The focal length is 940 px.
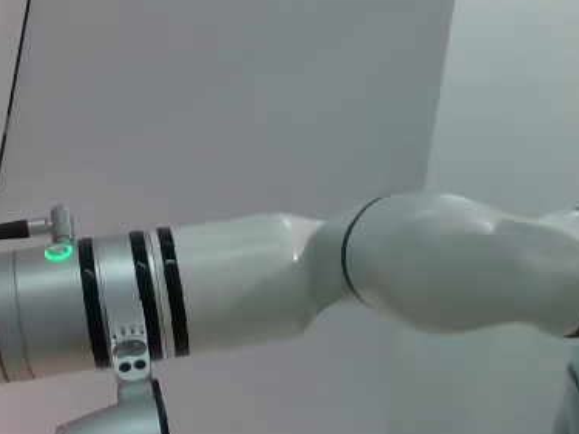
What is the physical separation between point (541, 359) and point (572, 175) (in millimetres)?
476

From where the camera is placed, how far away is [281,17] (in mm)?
881

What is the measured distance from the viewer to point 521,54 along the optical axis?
2510mm

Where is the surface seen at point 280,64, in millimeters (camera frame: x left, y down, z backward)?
(9, -140, -874)

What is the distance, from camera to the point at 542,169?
247.5cm

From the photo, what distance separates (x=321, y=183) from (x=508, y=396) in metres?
1.788

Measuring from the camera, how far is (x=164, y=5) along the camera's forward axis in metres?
0.891

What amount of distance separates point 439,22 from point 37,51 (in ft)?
1.223

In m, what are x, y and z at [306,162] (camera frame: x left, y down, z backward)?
(-0.015, -0.049, -0.859)

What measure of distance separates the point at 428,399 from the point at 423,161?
1.747 m

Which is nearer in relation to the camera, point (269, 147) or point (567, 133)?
point (269, 147)

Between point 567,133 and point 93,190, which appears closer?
point 93,190

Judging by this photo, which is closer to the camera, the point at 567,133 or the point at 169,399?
the point at 169,399

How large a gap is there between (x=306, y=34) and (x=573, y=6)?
71.61 inches

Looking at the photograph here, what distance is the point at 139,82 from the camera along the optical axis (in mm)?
882

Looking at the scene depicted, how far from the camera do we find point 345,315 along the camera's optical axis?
836mm

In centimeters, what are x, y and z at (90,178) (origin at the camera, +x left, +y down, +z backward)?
(18.6, -3.7, -87.1)

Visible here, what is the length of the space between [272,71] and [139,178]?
156 millimetres

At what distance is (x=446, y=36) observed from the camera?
870mm

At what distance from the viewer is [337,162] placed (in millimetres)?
857

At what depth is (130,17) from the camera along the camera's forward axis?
0.892m
